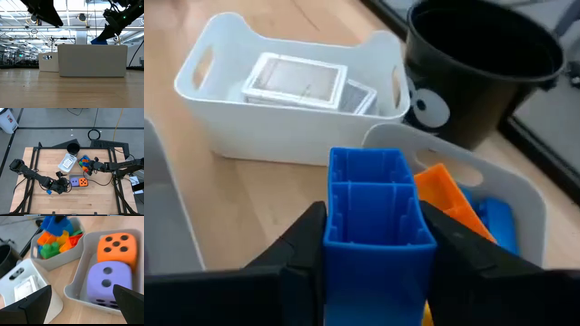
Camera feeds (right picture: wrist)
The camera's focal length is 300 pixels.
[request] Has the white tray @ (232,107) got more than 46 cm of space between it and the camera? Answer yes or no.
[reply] No.
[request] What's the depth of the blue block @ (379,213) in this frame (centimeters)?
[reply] The camera sees the blue block @ (379,213) at a depth of 10.4 cm.
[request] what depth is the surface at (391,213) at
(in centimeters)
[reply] The distance from the camera to the surface at (391,213) is 10.4 cm.
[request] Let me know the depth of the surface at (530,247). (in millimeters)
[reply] The distance between the lens and the surface at (530,247) is 193 mm.
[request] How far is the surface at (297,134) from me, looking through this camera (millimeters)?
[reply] The surface at (297,134) appears at a camera distance of 250 mm.
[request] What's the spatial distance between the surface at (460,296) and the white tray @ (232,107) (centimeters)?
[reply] The Euclidean distance from the surface at (460,296) to the white tray @ (232,107) measures 21.1 cm.
